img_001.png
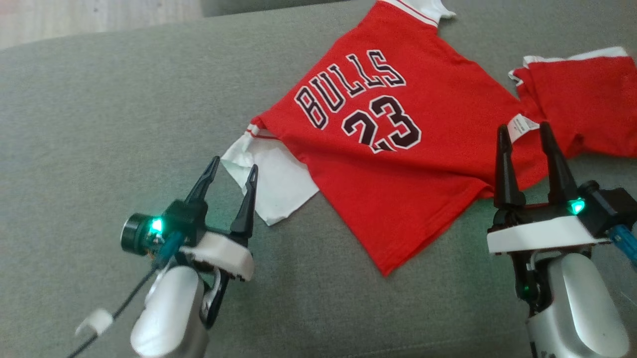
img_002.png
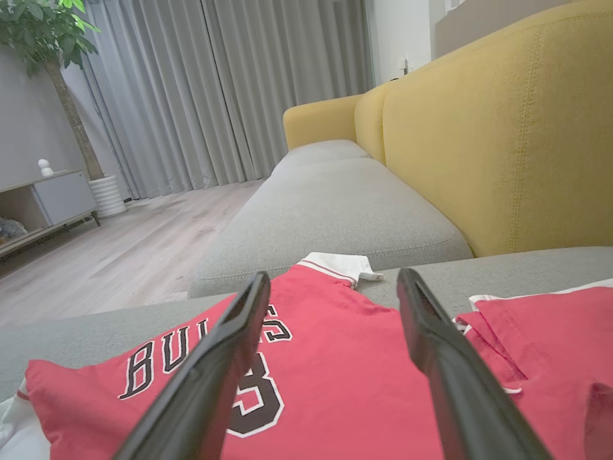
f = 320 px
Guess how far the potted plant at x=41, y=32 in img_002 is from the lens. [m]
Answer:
Roughly 2.53 m.
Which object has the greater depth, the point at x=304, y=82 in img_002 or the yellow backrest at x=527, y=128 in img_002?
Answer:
The point at x=304, y=82 in img_002.
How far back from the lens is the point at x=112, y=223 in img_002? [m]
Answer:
Roughly 2.83 m.
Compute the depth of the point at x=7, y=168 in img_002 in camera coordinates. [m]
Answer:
Roughly 2.39 m.
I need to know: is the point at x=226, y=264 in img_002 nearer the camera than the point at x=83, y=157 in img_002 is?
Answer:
Yes.
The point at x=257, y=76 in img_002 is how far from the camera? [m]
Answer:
Roughly 3.36 m.
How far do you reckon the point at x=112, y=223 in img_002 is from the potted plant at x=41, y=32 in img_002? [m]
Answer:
Roughly 1.51 m.
